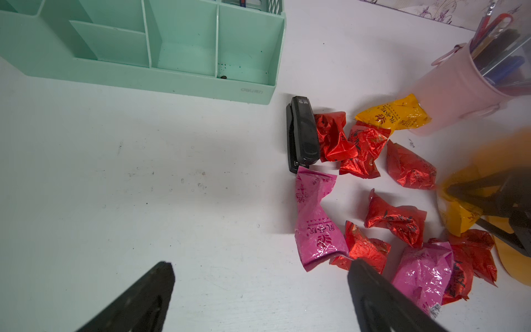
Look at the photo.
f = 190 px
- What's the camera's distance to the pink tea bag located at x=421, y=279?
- 0.215 m.
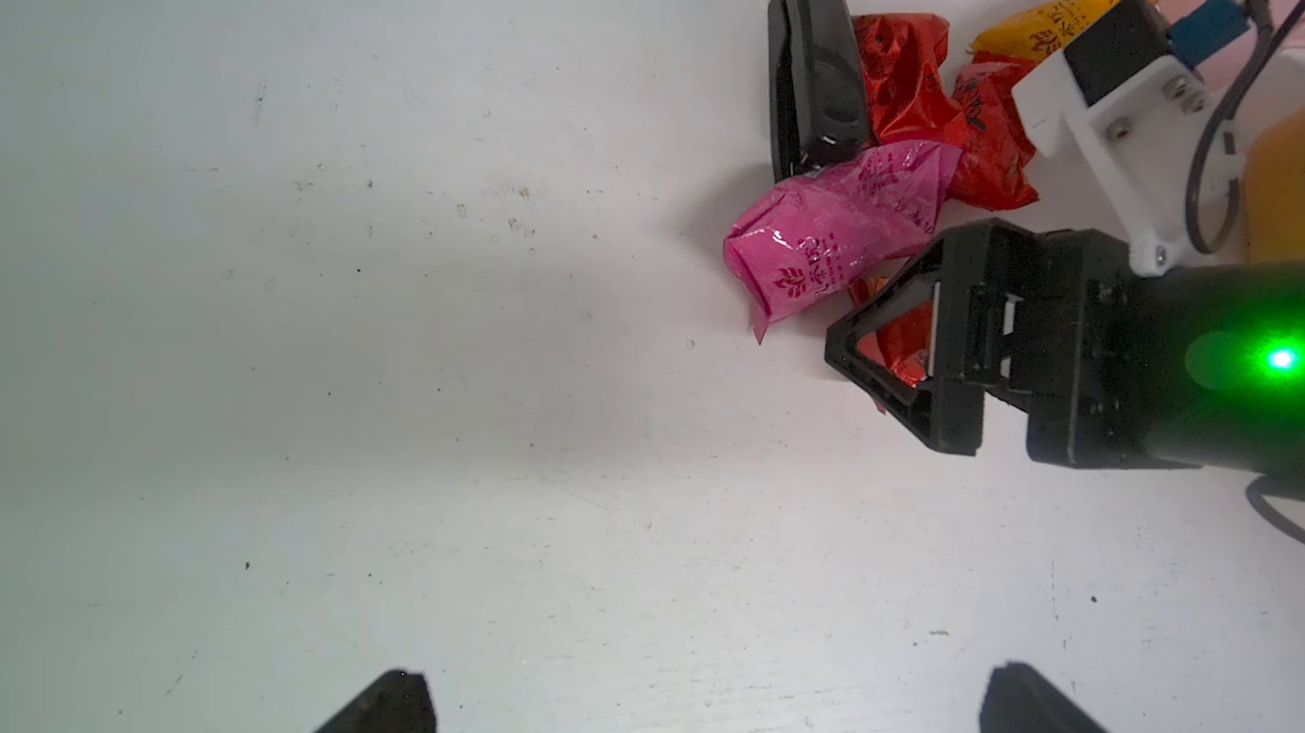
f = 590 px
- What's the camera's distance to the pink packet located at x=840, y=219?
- 0.250 m.
